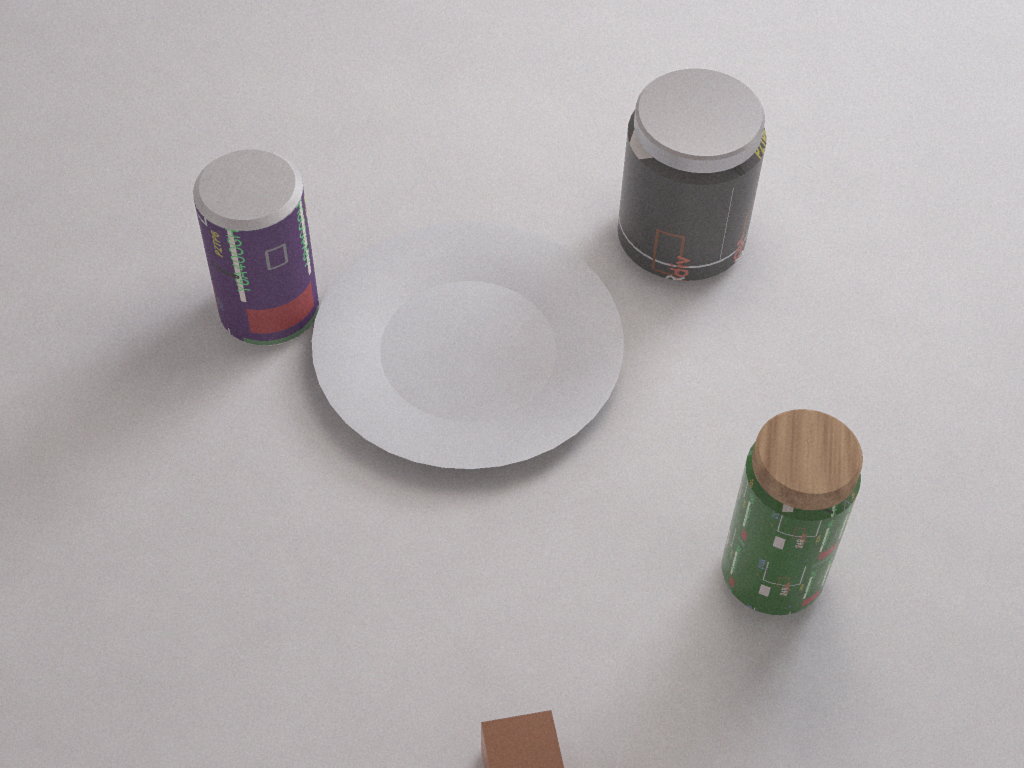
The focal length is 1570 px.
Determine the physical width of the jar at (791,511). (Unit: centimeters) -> 5.9 cm
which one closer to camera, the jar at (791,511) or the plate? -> The jar
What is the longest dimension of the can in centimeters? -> 13.1 cm
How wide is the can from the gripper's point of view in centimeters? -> 6.4 cm
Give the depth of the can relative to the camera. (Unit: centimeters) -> 94.4 cm
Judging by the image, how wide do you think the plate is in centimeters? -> 20.0 cm
